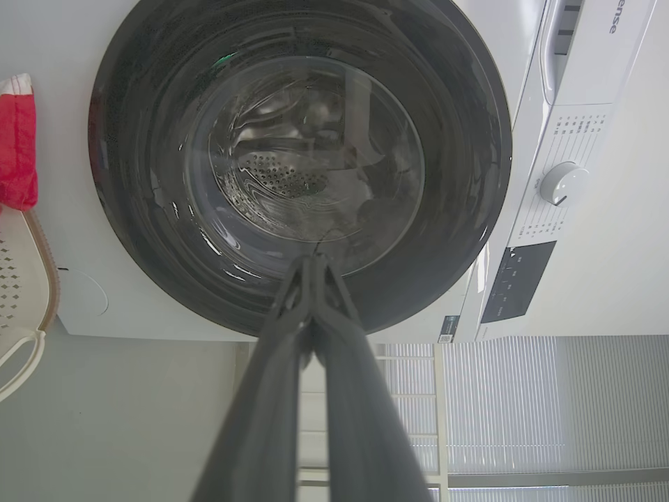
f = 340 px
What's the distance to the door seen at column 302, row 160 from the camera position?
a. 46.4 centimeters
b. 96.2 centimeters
a.
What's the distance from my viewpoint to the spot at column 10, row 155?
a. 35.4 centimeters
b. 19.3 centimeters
a.
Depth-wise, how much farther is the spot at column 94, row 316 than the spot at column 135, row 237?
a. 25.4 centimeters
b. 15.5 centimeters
b.
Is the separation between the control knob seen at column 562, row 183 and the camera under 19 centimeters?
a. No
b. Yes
a.
